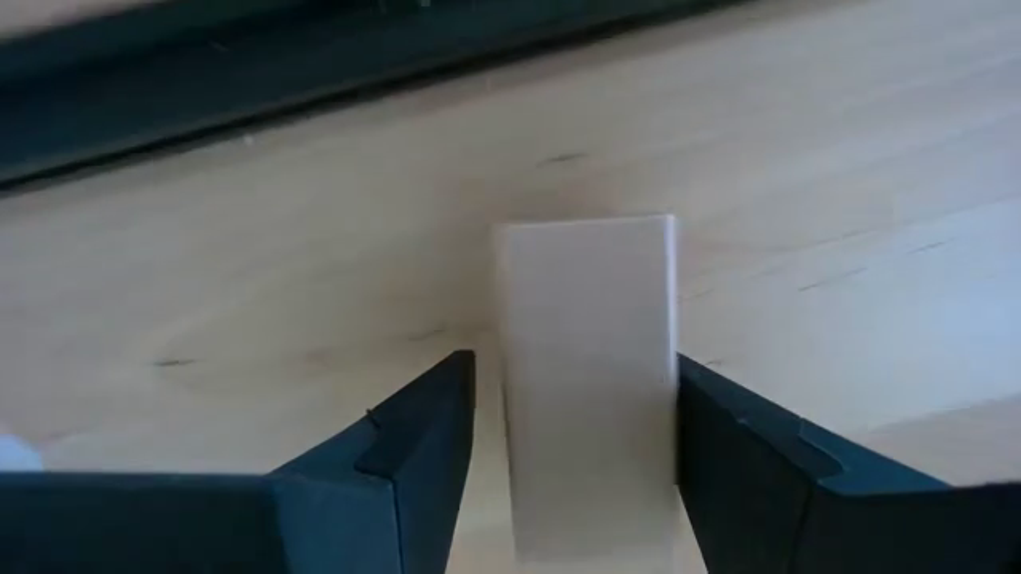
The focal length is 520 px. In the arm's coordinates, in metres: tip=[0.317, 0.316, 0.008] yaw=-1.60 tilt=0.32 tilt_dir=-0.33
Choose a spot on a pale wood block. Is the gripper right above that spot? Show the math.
Pale wood block: at (589, 287)
Where the gripper would land: (562, 381)
Gap right in the image ≈ 0.000 m
Gap up in the image ≈ 0.020 m
Image right, in the arm's axes = (cos(yaw), sin(yaw)) = (cos(-1.60), sin(-1.60)) = (-0.029, -1.000)
Image up, in the arm's axes = (-sin(yaw), cos(yaw)) = (1.000, -0.029)
Move = gap right × image right + gap up × image up = 0.000 × (-0.029, -1.000) + 0.020 × (1.000, -0.029) = (0.020, -0.001) m
Goal = tip + move = (0.317, 0.316) + (0.020, -0.001) = (0.337, 0.315) m
Distance to move = √(0.020² + (-0.001)²) = 0.02002 m
Lined up (within 0.02 m)? 0.02002 ≥ 0.02, so no
